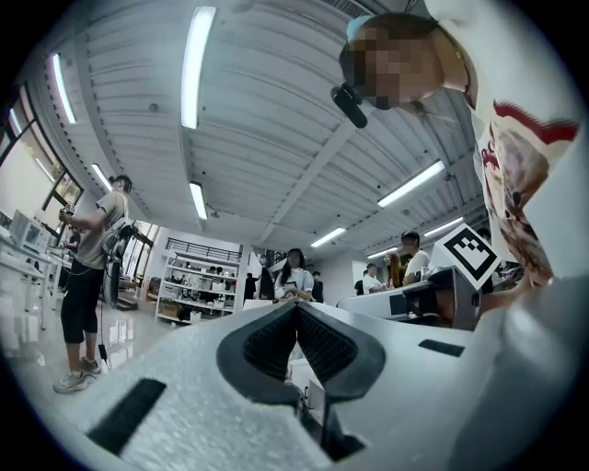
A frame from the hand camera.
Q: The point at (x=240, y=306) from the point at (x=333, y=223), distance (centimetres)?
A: Going straight from the point at (x=240, y=306) to the point at (x=333, y=223) covers 343.1 cm.
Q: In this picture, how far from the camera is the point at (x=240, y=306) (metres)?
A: The depth of the point at (x=240, y=306) is 3.441 m.
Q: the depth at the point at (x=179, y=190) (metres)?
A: From where the picture was taken, the point at (x=179, y=190) is about 2.440 m away.
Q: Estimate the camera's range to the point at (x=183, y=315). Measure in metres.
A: The point at (x=183, y=315) lies at roughly 2.645 m from the camera.
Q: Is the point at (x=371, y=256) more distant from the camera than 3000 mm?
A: yep
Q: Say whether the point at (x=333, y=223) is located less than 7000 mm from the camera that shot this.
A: yep
